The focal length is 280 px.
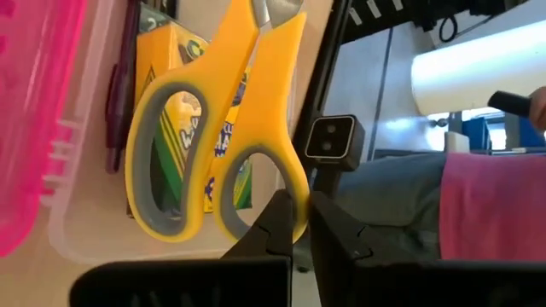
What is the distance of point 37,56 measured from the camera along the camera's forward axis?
0.130m

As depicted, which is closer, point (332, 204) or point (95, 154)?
point (332, 204)

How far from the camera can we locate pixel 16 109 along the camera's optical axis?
0.408 ft

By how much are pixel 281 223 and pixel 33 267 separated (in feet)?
0.436

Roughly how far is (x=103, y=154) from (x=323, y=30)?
10.44 inches

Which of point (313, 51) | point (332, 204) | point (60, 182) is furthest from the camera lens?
point (313, 51)

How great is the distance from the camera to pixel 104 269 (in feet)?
0.115

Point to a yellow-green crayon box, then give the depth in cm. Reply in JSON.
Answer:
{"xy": [184, 111], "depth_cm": 14.0}

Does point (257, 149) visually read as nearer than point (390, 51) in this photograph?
Yes

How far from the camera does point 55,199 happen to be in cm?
13.6

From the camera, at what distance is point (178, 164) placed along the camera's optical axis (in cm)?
13.9

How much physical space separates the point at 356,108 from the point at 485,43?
6.001 ft

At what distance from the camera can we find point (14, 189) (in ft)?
0.406

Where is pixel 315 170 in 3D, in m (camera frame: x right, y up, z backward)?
(0.036, -0.013, -0.254)

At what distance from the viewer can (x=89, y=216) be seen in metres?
0.146

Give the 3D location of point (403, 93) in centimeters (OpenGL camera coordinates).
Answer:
(136.6, 66.7, -292.1)

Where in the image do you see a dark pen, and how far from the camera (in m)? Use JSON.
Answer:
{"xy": [119, 94], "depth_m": 0.145}

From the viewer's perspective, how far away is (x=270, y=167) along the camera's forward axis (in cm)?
24.1

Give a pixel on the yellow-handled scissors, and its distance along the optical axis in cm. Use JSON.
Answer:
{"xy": [213, 128], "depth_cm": 9.9}

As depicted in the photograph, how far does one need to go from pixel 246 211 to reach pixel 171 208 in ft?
0.288
